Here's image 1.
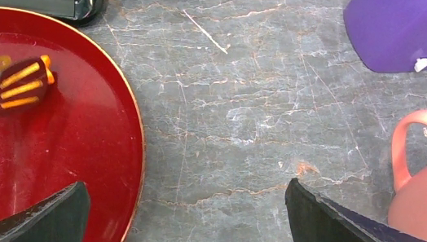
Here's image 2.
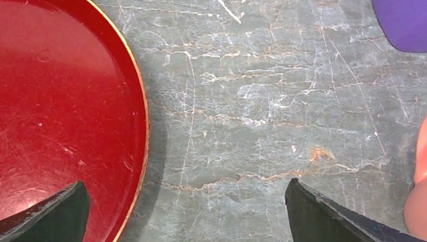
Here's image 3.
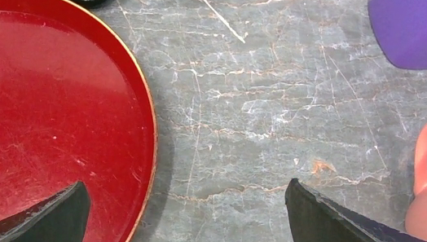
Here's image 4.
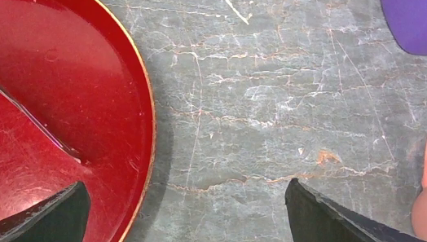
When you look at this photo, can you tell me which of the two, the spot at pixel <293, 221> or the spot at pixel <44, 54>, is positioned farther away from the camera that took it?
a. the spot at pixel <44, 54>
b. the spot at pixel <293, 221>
a. the spot at pixel <44, 54>
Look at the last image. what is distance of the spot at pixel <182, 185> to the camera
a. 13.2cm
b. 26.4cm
b. 26.4cm
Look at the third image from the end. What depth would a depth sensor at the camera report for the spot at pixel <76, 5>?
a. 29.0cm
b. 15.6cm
a. 29.0cm
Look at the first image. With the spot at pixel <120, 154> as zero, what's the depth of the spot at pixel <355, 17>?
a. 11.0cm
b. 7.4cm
b. 7.4cm
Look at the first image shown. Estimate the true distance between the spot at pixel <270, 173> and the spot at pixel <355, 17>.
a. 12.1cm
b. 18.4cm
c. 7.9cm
b. 18.4cm
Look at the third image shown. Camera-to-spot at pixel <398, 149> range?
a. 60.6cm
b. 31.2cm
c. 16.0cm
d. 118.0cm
b. 31.2cm
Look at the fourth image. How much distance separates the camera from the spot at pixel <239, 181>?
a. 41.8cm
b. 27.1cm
b. 27.1cm
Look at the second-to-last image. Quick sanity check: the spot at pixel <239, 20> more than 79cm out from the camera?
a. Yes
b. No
b. No
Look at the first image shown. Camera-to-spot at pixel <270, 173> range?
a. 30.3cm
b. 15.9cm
a. 30.3cm
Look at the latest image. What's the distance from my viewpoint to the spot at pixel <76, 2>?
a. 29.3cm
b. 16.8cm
a. 29.3cm
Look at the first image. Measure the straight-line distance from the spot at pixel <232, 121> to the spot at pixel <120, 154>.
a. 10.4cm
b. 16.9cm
a. 10.4cm
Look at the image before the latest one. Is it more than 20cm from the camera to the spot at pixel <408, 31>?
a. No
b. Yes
b. Yes
